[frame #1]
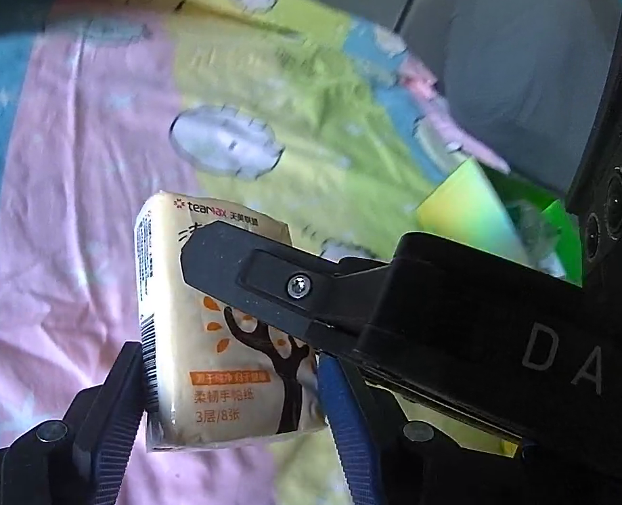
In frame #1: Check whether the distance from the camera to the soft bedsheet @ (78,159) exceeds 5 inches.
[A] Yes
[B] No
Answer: A
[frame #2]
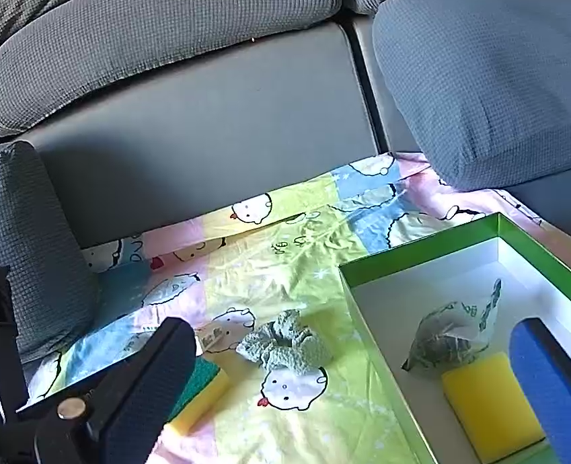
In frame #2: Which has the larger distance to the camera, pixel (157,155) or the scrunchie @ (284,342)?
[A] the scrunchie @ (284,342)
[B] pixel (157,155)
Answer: B
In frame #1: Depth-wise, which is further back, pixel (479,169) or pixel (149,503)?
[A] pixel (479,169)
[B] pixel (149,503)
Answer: A
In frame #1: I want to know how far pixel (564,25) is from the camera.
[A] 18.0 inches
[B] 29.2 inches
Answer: A
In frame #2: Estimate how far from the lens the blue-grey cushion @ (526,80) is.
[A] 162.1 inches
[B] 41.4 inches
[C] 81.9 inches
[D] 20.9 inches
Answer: D
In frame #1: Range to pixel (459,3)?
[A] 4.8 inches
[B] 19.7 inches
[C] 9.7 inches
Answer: B
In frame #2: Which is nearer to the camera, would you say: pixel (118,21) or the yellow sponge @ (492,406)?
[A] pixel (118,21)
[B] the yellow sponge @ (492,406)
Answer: B
